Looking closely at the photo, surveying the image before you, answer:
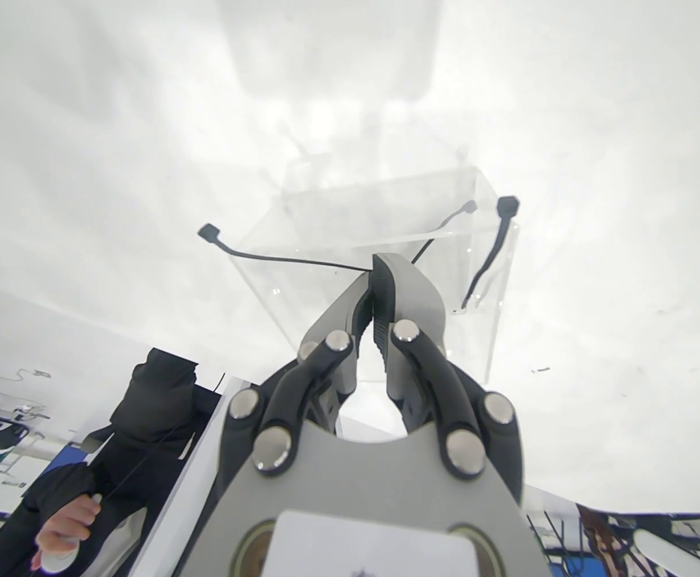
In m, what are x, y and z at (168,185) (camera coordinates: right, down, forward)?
(-0.085, -0.050, 0.124)

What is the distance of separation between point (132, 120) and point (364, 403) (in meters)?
0.26

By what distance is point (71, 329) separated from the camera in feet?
5.48

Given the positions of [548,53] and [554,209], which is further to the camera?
[554,209]

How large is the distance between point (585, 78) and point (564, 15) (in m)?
0.02

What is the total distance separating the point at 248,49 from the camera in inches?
3.22

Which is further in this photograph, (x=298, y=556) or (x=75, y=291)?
(x=75, y=291)

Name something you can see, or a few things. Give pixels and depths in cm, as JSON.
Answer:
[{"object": "white label", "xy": [372, 564], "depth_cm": 4.7}]

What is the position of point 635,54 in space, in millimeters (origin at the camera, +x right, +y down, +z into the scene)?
(86, -70, 63)

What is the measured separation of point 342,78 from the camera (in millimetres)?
82

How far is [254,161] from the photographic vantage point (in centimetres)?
10.9

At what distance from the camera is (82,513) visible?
71.0 cm

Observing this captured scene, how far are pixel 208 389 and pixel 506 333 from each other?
41.29 inches

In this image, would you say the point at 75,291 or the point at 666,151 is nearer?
the point at 666,151

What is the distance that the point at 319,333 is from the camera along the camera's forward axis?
0.308ft

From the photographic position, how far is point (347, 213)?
0.12m

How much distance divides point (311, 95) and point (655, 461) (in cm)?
46.6

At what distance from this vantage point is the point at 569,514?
2.53m
